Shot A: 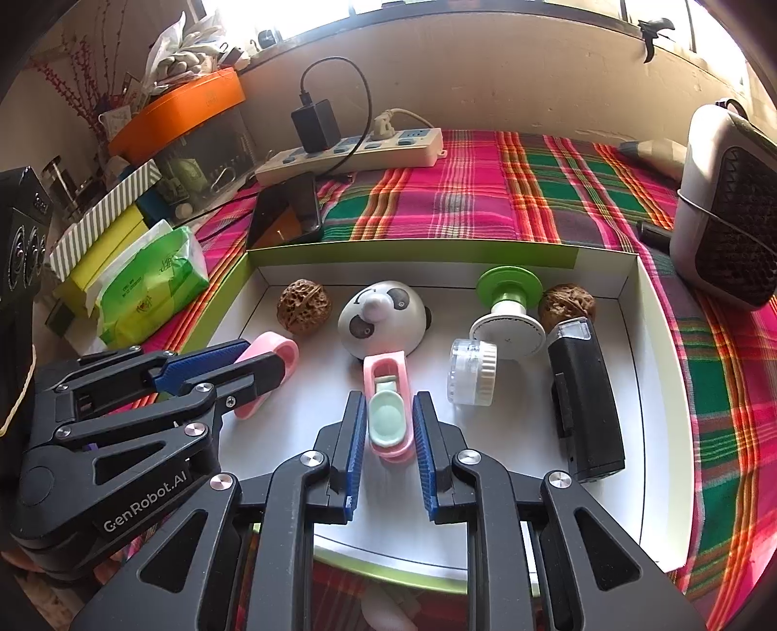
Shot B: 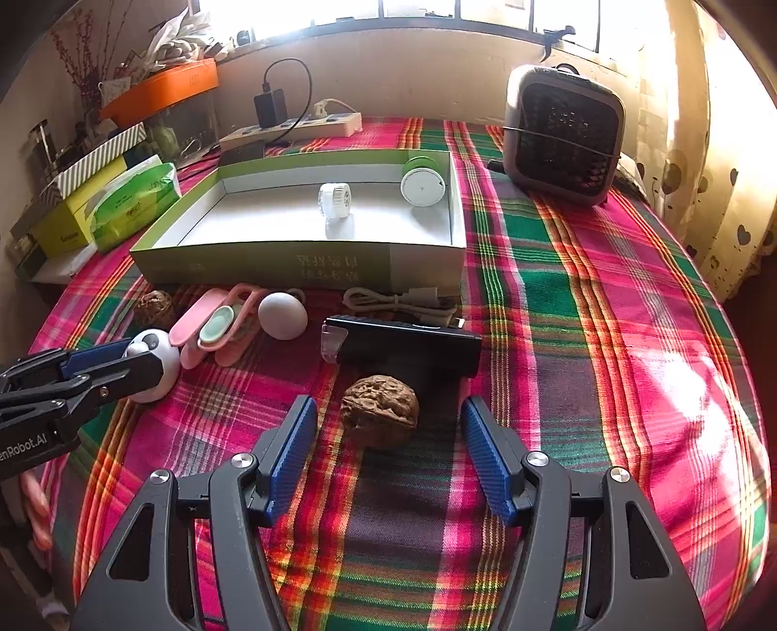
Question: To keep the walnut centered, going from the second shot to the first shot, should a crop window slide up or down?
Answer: Up.

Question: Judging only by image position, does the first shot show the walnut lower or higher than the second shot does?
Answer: Higher.

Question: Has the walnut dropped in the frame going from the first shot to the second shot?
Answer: Yes.

